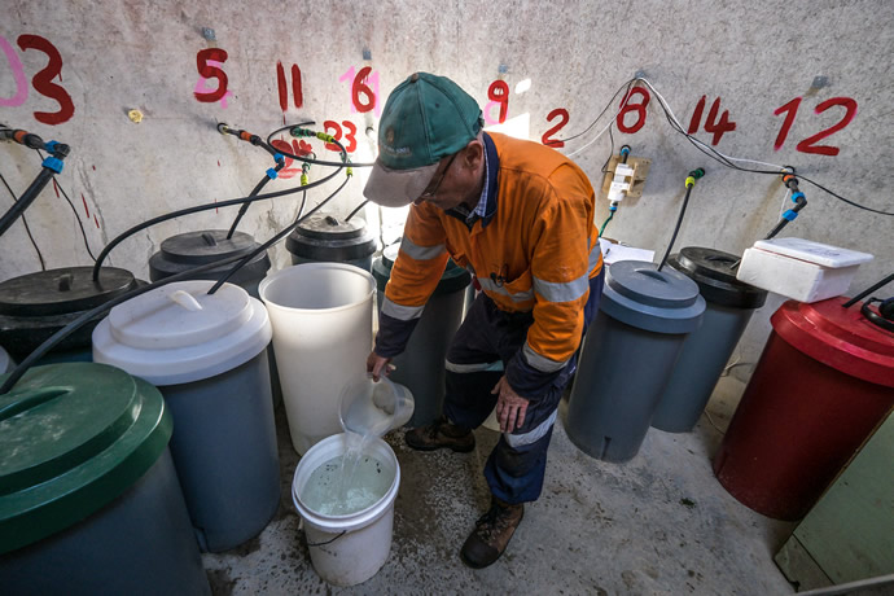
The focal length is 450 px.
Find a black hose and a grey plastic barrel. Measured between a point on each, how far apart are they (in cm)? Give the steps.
Black hose: pixel (205, 209), depth ~ 123.0 cm
Grey plastic barrel: pixel (207, 399), depth ~ 117.5 cm
Gap in the image plane ~ 50.6 cm
Depth gap = 123.0 - 117.5 = 5.5 cm
Straight-line distance = sqrt(gap in the image plane**2 + depth gap**2) = sqrt(50.6**2 + 5.5**2) = 50.9 cm
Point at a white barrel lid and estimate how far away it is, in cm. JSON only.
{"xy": [183, 332], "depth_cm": 110.8}
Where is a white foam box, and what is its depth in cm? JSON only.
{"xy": [800, 268], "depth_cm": 151.8}
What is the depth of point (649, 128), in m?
2.19
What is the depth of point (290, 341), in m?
1.47
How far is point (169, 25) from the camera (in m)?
1.64
